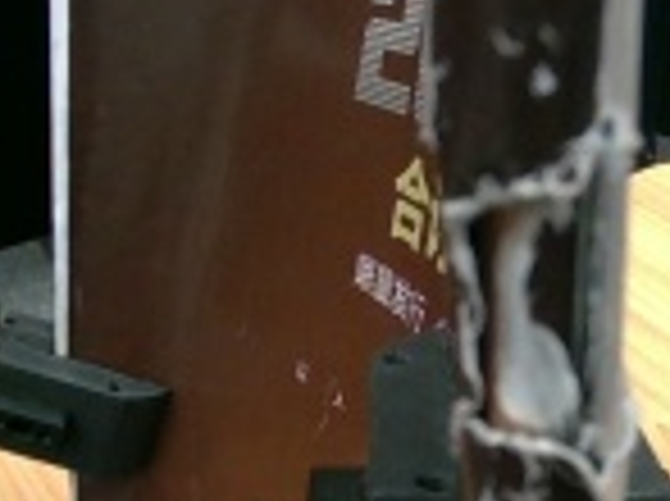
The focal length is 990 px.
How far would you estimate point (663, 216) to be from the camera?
0.524 m

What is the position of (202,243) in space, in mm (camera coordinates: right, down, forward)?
(-27, -1, 206)

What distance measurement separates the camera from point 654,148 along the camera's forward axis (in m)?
1.637

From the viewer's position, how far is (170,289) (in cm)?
21.8

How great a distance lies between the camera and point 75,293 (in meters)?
0.244

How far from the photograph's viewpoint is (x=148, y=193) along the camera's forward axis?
0.721 ft

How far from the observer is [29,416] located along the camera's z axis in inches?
8.43

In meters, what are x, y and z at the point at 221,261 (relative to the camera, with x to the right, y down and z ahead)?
(-0.023, 0.003, 0.202)

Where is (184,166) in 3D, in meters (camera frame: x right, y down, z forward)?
(-0.031, -0.017, 0.208)

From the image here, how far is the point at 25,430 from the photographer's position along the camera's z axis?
8.52 inches

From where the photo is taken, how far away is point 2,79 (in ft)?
4.391

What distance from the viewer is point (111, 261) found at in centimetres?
23.4
